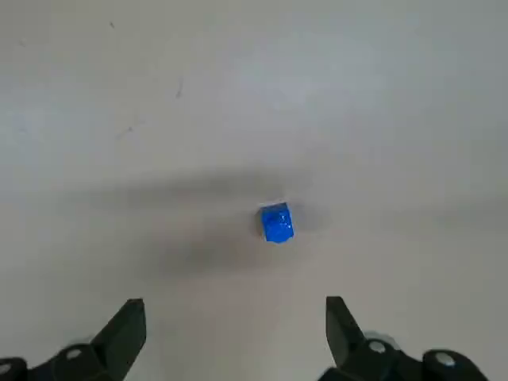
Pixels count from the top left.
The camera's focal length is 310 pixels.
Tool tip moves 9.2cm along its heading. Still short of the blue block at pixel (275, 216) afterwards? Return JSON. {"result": true}
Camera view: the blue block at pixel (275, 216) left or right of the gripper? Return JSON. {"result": "right"}
